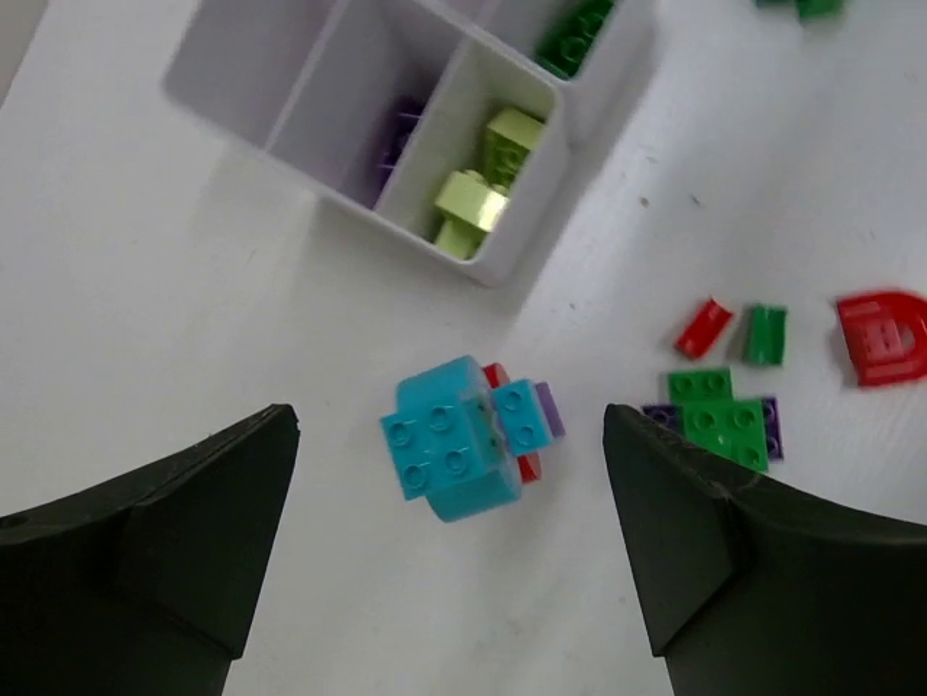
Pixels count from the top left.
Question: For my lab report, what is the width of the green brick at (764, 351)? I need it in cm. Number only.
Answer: 1.7

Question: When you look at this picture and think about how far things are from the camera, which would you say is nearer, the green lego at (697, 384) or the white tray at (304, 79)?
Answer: white tray

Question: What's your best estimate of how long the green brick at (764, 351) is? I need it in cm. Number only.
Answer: 3.1

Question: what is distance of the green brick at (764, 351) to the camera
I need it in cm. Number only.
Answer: 28.7

